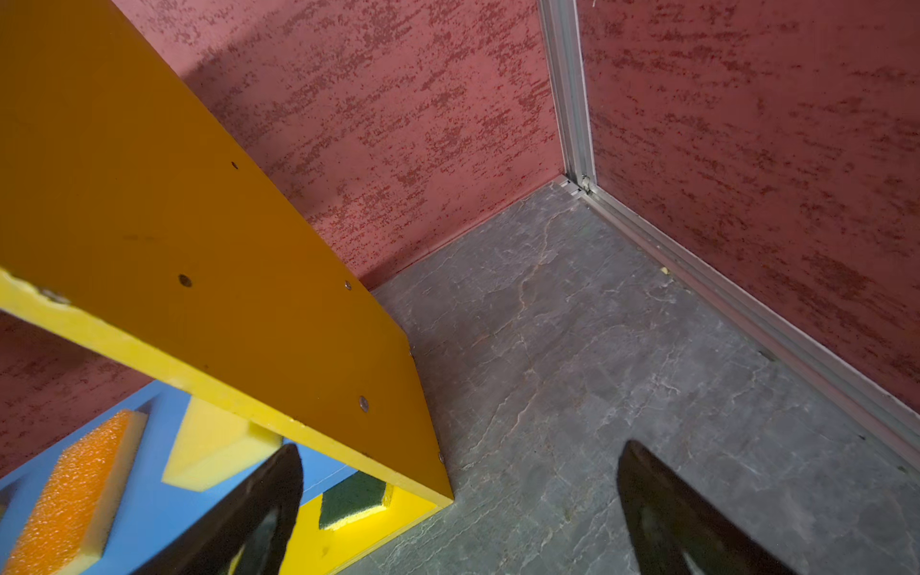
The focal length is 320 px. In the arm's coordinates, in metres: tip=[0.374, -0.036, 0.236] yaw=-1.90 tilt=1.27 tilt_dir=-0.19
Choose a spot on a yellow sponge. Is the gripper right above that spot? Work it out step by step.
Yellow sponge: pixel (222, 444)
Spot straight below the gripper: (578, 563)
Gap right in the image ≈ -0.183 m
Gap up in the image ≈ 0.043 m
Image right, in the arm's axes = (cos(yaw), sin(yaw)) = (cos(-1.90), sin(-1.90)) = (-0.323, -0.946)
Image up, in the arm's axes = (-sin(yaw), cos(yaw)) = (0.946, -0.323)
Move = gap right × image right + gap up × image up = -0.183 × (-0.323, -0.946) + 0.043 × (0.946, -0.323) = (0.100, 0.159) m
Goal = tip + move = (0.374, -0.036) + (0.100, 0.159) = (0.474, 0.123) m
Distance to move = √(0.100² + 0.159²) = 0.188 m
Lined up (within 0.02 m)? 0.188 ≥ 0.02, so no
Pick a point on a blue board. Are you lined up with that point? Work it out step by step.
Blue board: pixel (161, 510)
Spot straight below the gripper: (578, 563)
Gap right in the image ≈ -0.266 m
Gap up in the image ≈ 0.021 m
Image right, in the arm's axes = (cos(yaw), sin(yaw)) = (cos(-1.90), sin(-1.90)) = (-0.323, -0.946)
Image up, in the arm's axes = (-sin(yaw), cos(yaw)) = (0.946, -0.323)
Move = gap right × image right + gap up × image up = -0.266 × (-0.323, -0.946) + 0.021 × (0.946, -0.323) = (0.106, 0.245) m
Goal = tip + move = (0.374, -0.036) + (0.106, 0.245) = (0.480, 0.209) m
Distance to move = √(0.106² + 0.245²) = 0.267 m
Lined up (within 0.02 m)? 0.267 ≥ 0.02, so no
